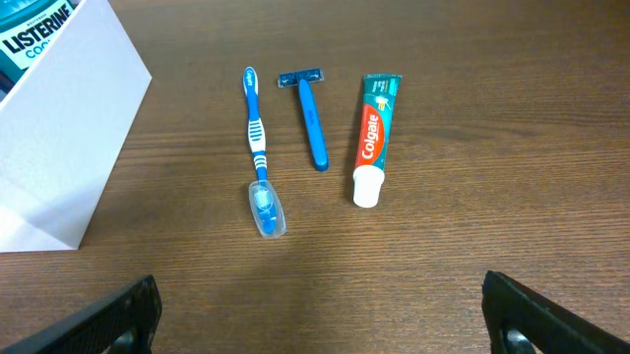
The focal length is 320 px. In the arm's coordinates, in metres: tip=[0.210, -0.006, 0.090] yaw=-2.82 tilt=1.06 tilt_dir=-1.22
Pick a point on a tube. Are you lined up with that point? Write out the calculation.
Tube: at (381, 83)
Going straight down, the gripper lands at: (323, 345)
Offset right in the picture: about 0.056 m
Offset up in the picture: about 0.205 m
Picture right, in the arm's axes = (cos(yaw), sin(yaw)) = (cos(-2.82), sin(-2.82)) = (-0.949, -0.316)
Picture up, in the arm's axes = (-sin(yaw), cos(yaw)) = (0.316, -0.949)
Move = offset right * picture right + offset up * picture up = 0.056 * (-0.949, -0.316) + 0.205 * (0.316, -0.949) = (0.012, -0.212) m
Target = tip + move = (0.210, -0.006) + (0.012, -0.212) = (0.222, -0.218) m
Distance to move = sqrt(0.012^2 + (-0.212)^2) = 0.212 m
Lined up (within 0.02 m)? 0.212 >= 0.02, so no
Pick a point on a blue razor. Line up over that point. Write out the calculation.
Blue razor: at (311, 75)
Going straight down, the gripper lands at: (323, 345)
Offset right in the picture: about -0.008 m
Offset up in the picture: about 0.227 m
Picture right, in the arm's axes = (cos(yaw), sin(yaw)) = (cos(-2.82), sin(-2.82)) = (-0.949, -0.316)
Picture up, in the arm's axes = (-sin(yaw), cos(yaw)) = (0.316, -0.949)
Move = offset right * picture right + offset up * picture up = -0.008 * (-0.949, -0.316) + 0.227 * (0.316, -0.949) = (0.079, -0.213) m
Target = tip + move = (0.210, -0.006) + (0.079, -0.213) = (0.289, -0.219) m
Distance to move = sqrt(0.079^2 + (-0.213)^2) = 0.227 m
Lined up before moving (within 0.02 m)? 0.227 >= 0.02, so no
